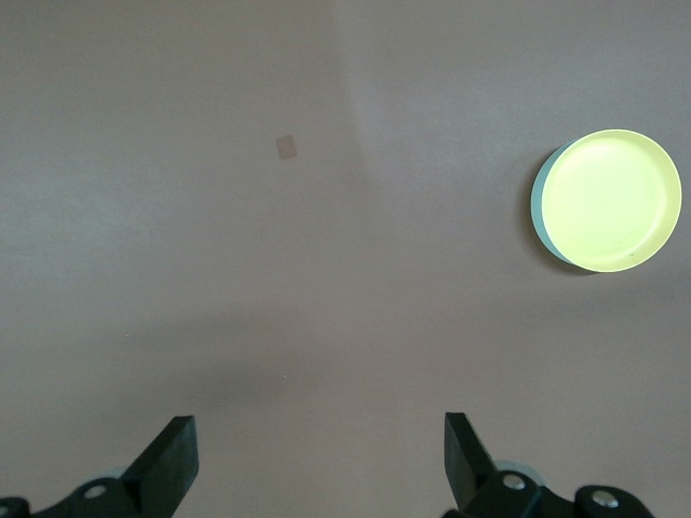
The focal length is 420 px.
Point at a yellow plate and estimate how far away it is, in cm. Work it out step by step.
Pixel: (608, 194)
Edges: (606, 131), (606, 271)
Apparent size = 271 - 131 = 140 px
Real size ≈ 18.5 cm
Distance from the camera = focal length · real size / apparent size = 420 · 18.5 / 140 = 55.5 cm
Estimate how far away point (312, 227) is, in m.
0.57
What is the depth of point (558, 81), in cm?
55.7
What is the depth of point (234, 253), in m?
0.57
